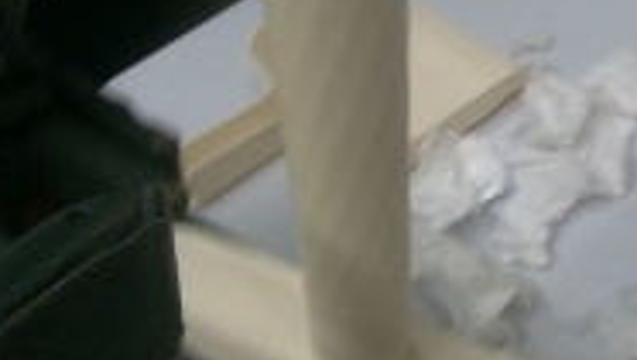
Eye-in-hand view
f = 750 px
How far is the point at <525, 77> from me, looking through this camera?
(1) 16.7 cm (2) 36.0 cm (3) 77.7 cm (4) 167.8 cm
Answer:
(2)
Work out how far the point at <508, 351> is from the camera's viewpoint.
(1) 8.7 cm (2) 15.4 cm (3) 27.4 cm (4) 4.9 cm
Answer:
(3)
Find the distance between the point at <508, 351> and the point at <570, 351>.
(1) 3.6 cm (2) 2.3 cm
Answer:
(2)
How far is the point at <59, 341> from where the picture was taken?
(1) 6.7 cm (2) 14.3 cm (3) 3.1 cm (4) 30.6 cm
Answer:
(1)
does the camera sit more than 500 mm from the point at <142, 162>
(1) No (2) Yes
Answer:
(1)
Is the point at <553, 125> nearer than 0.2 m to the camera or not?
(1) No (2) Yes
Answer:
(1)
